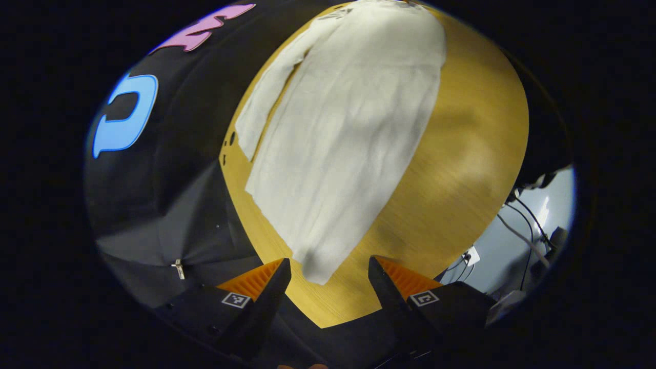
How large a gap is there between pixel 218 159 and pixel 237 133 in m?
0.28

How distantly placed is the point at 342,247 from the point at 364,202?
57 millimetres

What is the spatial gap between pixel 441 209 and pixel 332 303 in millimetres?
169

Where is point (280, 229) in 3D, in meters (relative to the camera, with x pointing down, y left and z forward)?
(0.070, 0.071, 0.228)

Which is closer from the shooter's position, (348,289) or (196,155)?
(348,289)

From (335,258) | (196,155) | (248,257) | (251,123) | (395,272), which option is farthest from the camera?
(248,257)

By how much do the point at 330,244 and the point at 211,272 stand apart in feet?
2.14

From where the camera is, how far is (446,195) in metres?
0.10

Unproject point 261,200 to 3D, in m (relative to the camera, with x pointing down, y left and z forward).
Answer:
(0.024, 0.118, 0.273)

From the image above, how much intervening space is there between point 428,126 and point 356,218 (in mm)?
113

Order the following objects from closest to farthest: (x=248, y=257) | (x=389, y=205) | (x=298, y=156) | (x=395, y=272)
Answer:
1. (x=395, y=272)
2. (x=389, y=205)
3. (x=298, y=156)
4. (x=248, y=257)

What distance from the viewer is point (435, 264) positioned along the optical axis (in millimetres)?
95

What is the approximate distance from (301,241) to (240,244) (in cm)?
58.3

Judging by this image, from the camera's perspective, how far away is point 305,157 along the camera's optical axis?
0.21m

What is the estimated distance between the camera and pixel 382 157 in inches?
5.33

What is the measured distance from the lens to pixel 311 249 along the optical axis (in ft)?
0.59

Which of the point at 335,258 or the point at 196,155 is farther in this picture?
the point at 196,155

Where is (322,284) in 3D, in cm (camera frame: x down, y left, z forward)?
(13.1, 0.7, 16.6)

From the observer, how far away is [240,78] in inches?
16.52

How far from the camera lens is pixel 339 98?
17.7 cm

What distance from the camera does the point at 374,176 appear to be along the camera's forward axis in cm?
13.9

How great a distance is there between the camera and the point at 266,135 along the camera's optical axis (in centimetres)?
28.2

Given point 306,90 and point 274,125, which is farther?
point 274,125
